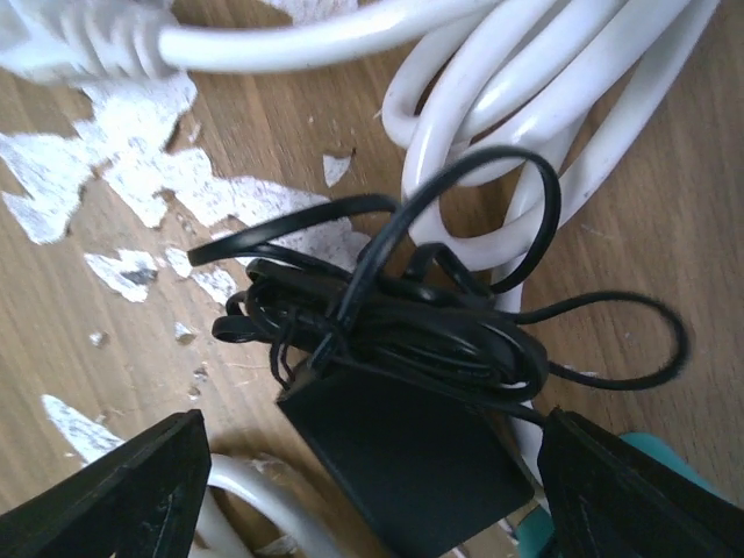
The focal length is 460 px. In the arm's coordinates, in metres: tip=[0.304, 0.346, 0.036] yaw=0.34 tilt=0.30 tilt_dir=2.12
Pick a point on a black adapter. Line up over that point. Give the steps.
Black adapter: pixel (422, 464)
Spot straight below the gripper: (376, 433)
Offset right in the image: about 0.009 m
Offset up in the image: about -0.007 m
Image right, in the arm's axes = (cos(yaw), sin(yaw)) = (cos(0.34), sin(0.34)) = (0.943, 0.333)
Image up, in the arm's axes = (-sin(yaw), cos(yaw)) = (-0.333, 0.943)
Move = offset right * image right + offset up * image up = 0.009 * (0.943, 0.333) + (-0.007) * (-0.333, 0.943) = (0.011, -0.004) m
Target = tip + move = (0.304, 0.346) + (0.011, -0.004) = (0.315, 0.342) m
Length of the move = sqrt(0.011^2 + (-0.004)^2) = 0.012 m
Lined up already (within 0.02 m)? 0.012 < 0.02, so yes
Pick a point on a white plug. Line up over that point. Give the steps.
White plug: pixel (55, 41)
Spot straight below the gripper: (376, 433)
Offset right in the image: about -0.063 m
Offset up in the image: about 0.081 m
Image right, in the arm's axes = (cos(yaw), sin(yaw)) = (cos(0.34), sin(0.34)) = (0.943, 0.333)
Image up, in the arm's axes = (-sin(yaw), cos(yaw)) = (-0.333, 0.943)
Move = offset right * image right + offset up * image up = -0.063 * (0.943, 0.333) + 0.081 * (-0.333, 0.943) = (-0.086, 0.055) m
Target = tip + move = (0.304, 0.346) + (-0.086, 0.055) = (0.218, 0.401) m
Length of the move = sqrt((-0.086)^2 + 0.055^2) = 0.102 m
Lined up already (within 0.02 m)? 0.102 >= 0.02, so no
